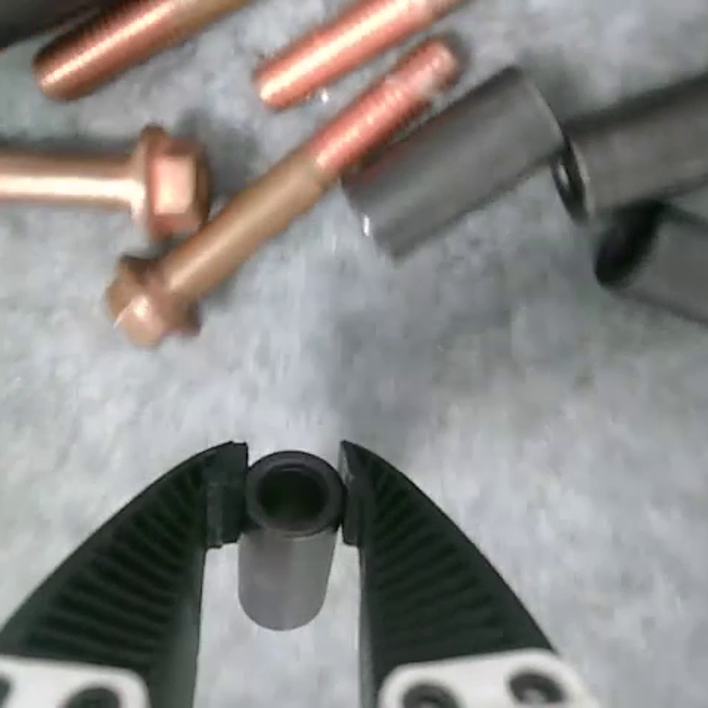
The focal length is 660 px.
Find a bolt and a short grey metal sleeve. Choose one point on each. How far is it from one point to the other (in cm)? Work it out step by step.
Bolt: at (161, 183), depth ≈ 11.0 cm
Short grey metal sleeve: at (499, 132), depth ≈ 10.7 cm
Difference across the image ≈ 5.5 cm
Depth difference = 11.0 - 10.7 = 0.3 cm
Distance = √(difference across the image² + depth difference²) = √(5.5² + 0.3²) = 5.5 cm
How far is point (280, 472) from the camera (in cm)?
11.9
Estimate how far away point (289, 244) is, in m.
0.131
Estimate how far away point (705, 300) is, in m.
0.119
